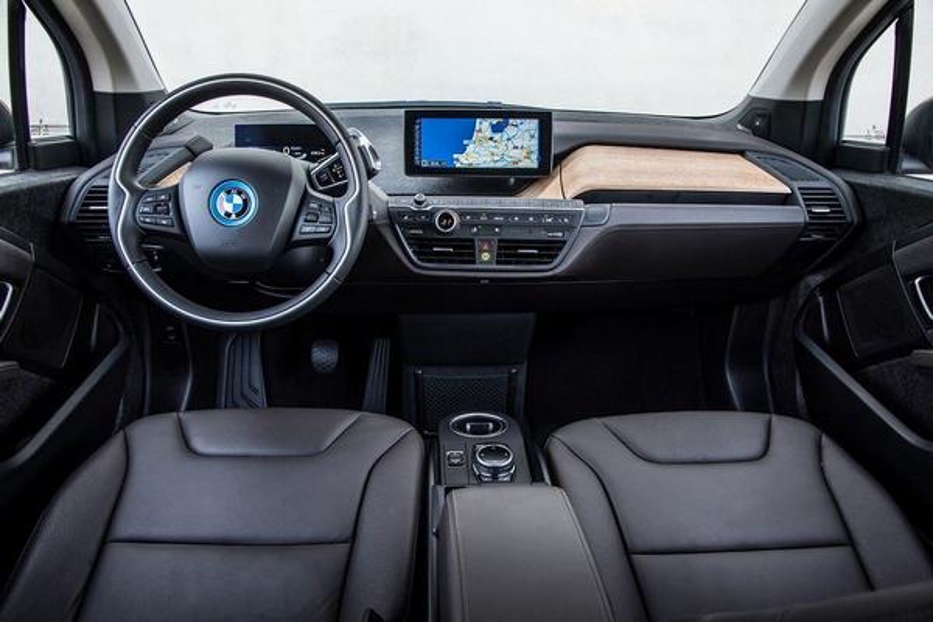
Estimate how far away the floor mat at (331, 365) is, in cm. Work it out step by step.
Edge pixels: (262, 338), (385, 338)
Real span: about 38.0 cm
Apparent span = 385 - 262 = 123 px
Focal length: about 710 px
Depth = focal length * real span / apparent span = 710 * 38.0 / 123 = 219.3 cm
